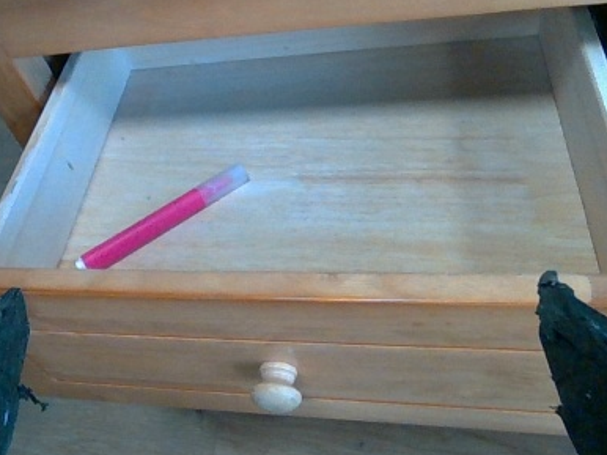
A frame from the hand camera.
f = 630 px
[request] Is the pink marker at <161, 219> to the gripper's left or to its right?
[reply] Left.
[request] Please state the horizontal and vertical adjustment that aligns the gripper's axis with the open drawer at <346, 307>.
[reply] Right by 4.2 centimetres, down by 10.4 centimetres.
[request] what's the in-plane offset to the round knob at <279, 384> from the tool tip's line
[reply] Right by 1.9 centimetres, down by 16.4 centimetres.
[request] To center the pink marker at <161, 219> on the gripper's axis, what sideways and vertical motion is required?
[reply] Left by 4.9 centimetres, down by 17.3 centimetres.
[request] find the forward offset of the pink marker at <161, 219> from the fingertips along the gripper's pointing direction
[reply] 27.1 centimetres.
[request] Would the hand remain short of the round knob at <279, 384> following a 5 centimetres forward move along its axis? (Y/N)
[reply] Y.
